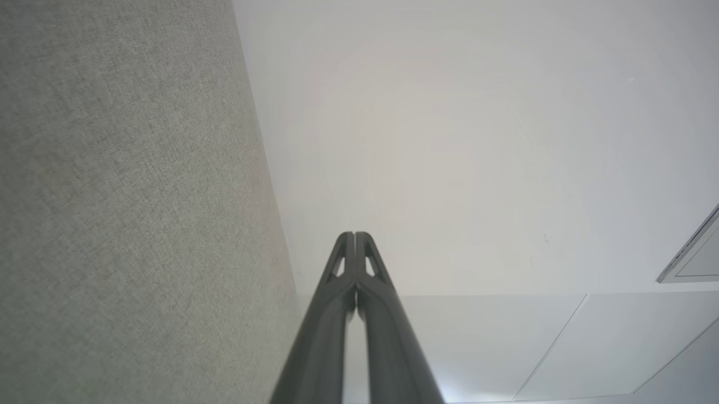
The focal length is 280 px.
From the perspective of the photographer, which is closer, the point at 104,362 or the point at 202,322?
the point at 104,362

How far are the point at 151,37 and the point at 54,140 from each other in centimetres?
8.5

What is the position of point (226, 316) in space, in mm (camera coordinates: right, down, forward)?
(-106, 100, 221)

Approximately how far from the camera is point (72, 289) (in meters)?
0.112

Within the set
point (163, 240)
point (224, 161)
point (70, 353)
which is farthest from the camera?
point (224, 161)

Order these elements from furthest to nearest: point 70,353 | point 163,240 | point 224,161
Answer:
point 224,161
point 163,240
point 70,353

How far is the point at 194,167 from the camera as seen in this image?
0.618 feet

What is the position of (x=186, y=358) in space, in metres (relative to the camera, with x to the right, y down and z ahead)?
(-0.113, 0.109, 0.177)

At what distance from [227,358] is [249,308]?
4.6 cm

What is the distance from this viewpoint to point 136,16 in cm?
14.5

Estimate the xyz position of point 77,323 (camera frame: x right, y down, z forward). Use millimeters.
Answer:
(-122, 57, 113)

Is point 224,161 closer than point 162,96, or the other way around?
point 162,96

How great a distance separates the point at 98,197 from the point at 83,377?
0.265 feet

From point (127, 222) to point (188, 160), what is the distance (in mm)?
59

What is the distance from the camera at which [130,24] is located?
14.1 centimetres

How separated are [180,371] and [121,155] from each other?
0.451 ft

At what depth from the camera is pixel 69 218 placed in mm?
111

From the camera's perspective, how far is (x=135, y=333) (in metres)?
0.141

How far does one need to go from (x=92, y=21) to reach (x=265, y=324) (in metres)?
0.282

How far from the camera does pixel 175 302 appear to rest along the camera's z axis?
0.552 ft

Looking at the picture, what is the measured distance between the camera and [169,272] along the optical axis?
0.540ft

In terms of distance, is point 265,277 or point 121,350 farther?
point 265,277

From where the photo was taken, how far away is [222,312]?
0.215 meters
